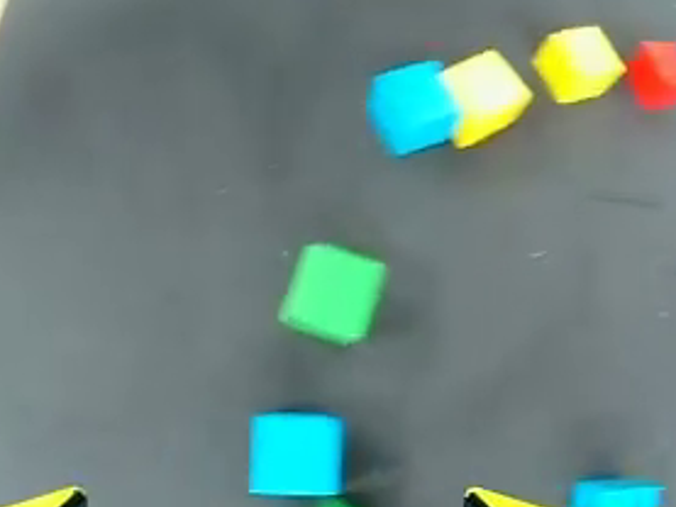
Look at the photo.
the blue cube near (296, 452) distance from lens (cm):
17
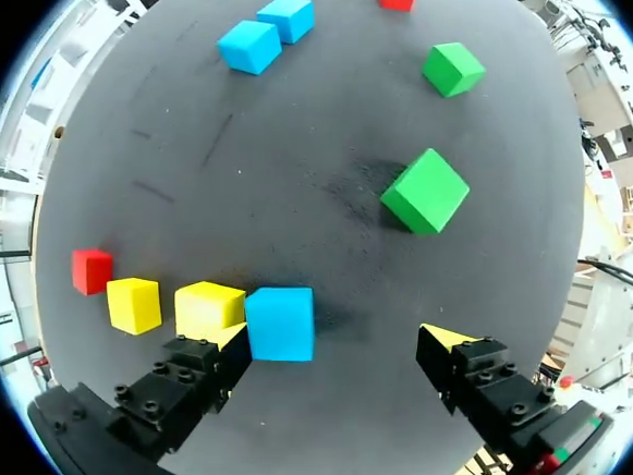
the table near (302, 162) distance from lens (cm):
12
